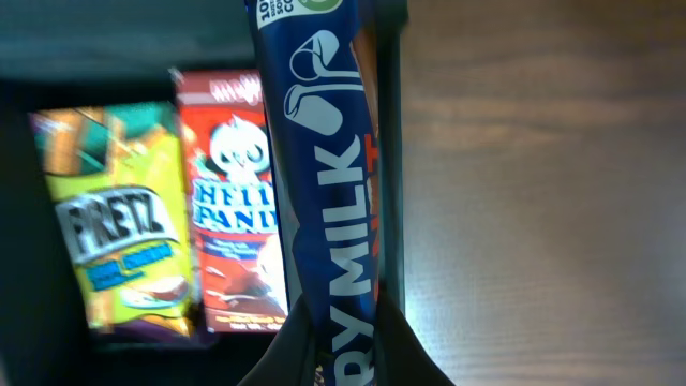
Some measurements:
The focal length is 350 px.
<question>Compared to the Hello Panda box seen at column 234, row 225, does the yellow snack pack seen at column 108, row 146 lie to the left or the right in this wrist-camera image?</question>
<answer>Left.</answer>
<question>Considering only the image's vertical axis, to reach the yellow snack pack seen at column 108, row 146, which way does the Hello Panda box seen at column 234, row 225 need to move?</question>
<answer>Up.</answer>
